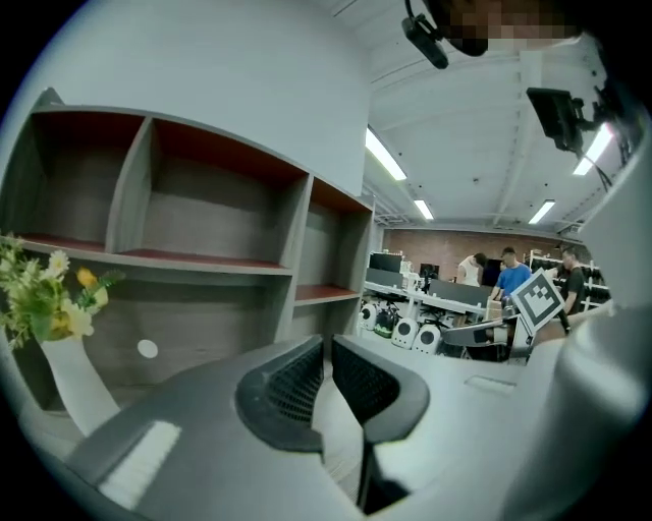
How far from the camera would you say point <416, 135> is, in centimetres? 155.2
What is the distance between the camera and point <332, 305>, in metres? 0.549
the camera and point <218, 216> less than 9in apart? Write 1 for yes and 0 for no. 0
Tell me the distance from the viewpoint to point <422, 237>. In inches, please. 163.9
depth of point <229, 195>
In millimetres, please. 302
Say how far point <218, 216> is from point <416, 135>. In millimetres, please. 2497
